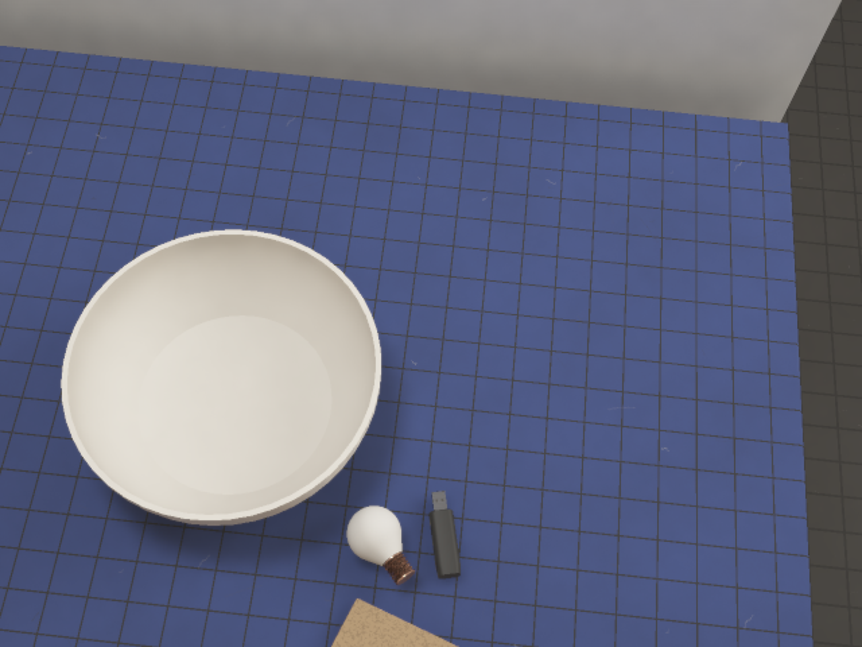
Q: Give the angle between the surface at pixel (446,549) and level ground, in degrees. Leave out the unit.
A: 0
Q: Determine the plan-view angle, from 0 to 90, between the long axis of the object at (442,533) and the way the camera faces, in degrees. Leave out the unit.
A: 10
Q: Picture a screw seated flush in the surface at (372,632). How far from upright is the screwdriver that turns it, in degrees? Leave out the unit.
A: 9
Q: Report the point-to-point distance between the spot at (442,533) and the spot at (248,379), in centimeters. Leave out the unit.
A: 15.7
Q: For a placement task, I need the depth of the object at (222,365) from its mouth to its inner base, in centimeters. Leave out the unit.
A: 5.4
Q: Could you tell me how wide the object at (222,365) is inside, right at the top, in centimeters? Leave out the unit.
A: 17.7
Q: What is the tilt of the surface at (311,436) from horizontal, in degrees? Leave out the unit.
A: 0
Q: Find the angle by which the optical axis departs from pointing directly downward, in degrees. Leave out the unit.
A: 26
